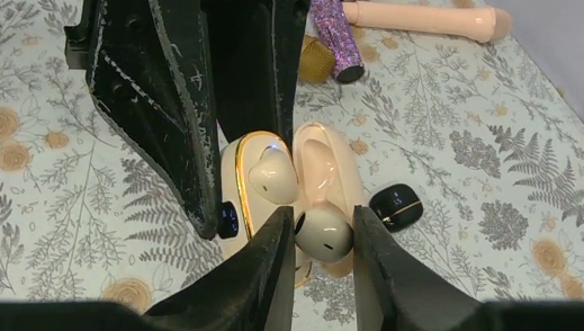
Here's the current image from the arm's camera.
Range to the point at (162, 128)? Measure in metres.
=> 0.186
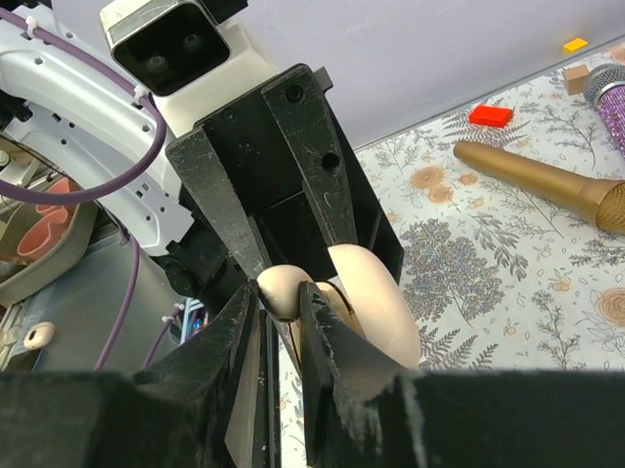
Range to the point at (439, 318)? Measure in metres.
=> 0.474
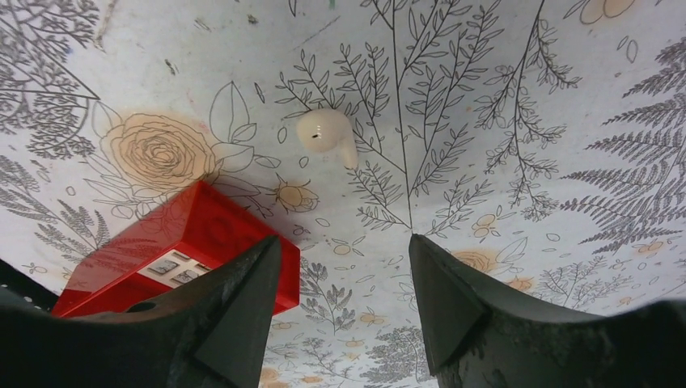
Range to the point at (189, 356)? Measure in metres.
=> 0.063
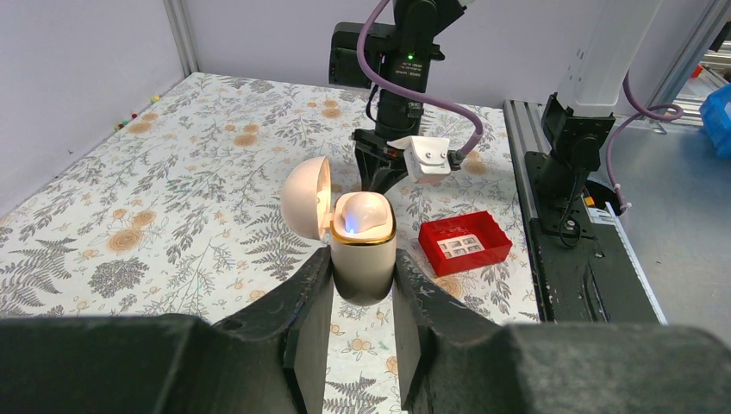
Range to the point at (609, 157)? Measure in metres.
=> 0.642
